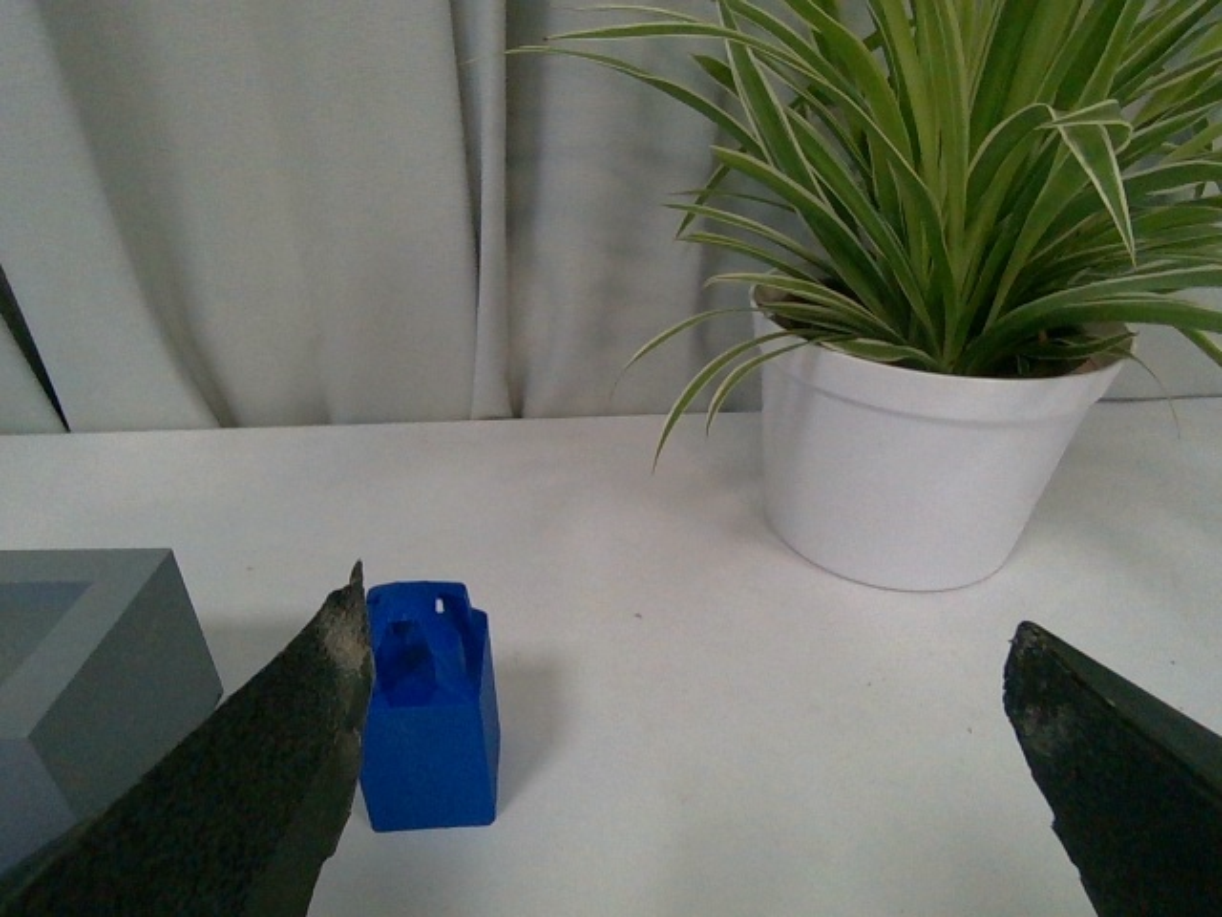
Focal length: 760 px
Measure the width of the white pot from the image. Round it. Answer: 0.14 m
